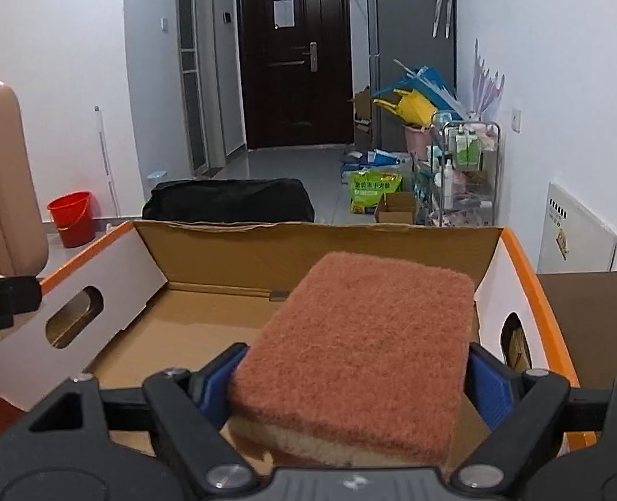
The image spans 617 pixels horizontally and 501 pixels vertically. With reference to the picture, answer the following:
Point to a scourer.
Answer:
(365, 350)

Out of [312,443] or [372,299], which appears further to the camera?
[372,299]

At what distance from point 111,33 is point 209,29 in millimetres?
1445

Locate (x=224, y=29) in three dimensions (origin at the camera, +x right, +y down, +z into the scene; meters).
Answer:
(-0.870, -2.138, 3.738)

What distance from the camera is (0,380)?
0.214 metres

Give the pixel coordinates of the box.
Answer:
(322,246)

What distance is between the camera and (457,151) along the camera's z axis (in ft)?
5.220

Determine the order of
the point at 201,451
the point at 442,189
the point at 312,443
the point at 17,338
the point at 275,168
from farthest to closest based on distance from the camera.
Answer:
the point at 275,168, the point at 442,189, the point at 17,338, the point at 312,443, the point at 201,451

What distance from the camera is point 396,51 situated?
96.50 inches

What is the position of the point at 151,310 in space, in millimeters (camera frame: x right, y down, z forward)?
(-140, 53, 362)

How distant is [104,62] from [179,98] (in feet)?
2.789

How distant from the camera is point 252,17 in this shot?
3.974 meters

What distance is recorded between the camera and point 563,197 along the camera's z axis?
3.393 feet

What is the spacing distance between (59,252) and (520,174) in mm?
2685

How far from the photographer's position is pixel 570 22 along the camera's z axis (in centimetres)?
87.9

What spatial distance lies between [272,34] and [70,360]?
442.1cm

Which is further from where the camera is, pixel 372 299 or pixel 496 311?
pixel 496 311

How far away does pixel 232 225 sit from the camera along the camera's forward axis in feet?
1.168

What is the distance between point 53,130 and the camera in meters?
2.428
